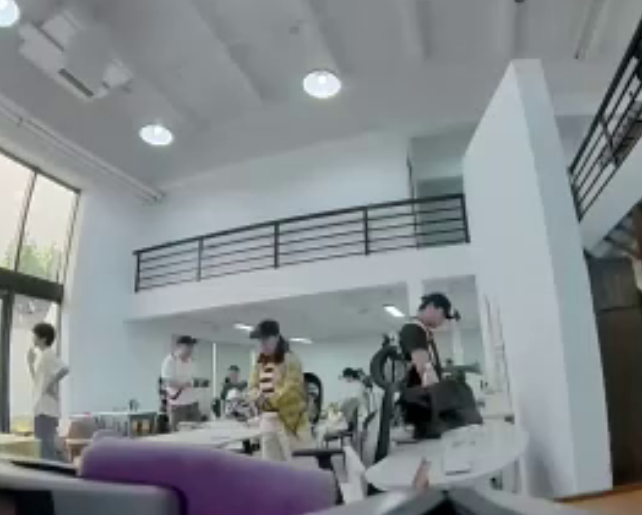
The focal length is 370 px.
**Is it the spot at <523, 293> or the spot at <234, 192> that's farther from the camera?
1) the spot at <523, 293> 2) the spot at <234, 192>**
2) the spot at <234, 192>

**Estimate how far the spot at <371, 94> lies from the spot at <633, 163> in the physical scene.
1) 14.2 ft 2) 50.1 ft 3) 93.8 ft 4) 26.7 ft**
1) 14.2 ft

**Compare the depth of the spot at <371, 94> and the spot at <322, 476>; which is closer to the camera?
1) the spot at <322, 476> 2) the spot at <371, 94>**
1) the spot at <322, 476>

